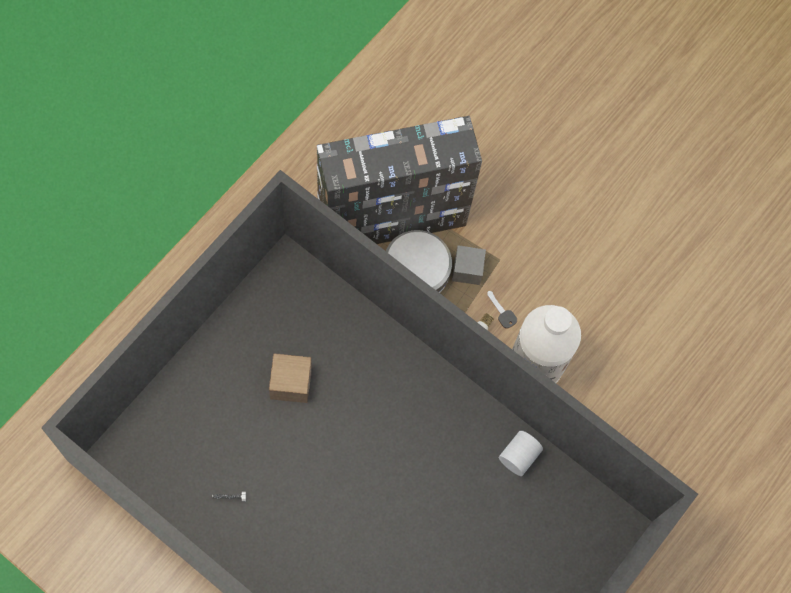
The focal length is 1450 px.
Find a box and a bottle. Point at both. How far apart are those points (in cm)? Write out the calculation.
Box: pixel (402, 178), depth ≈ 165.1 cm
Bottle: pixel (548, 340), depth ≈ 164.8 cm
Gap across the image ≈ 24.9 cm
Depth gap = 165.1 - 164.8 = 0.3 cm
Total distance = sqrt(gap across the image^2 + depth gap^2) = sqrt(24.9^2 + 0.3^2) = 24.9 cm
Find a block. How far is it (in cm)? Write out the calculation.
Position in the image: (469, 265)
Edge pixels: (466, 283), (471, 247)
Size in pixels = sqrt((471 - 466)^2 + (283 - 247)^2) = 36 px
True size ≈ 4.6 cm
Depth = focal length * true size / size in pixels = 1450 * 4.6 / 36 = 185.3 cm
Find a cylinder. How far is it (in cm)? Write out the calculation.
Position in the image: (521, 453)
Edge pixels: (508, 468), (533, 437)
Size in pixels = sqrt((533 - 508)^2 + (468 - 437)^2) = 40 px
True size ≈ 4.8 cm
Depth = focal length * true size / size in pixels = 1450 * 4.8 / 40 = 174.0 cm
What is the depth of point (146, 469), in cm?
173.0
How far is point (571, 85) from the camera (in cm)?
192.5
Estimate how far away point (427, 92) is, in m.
1.912
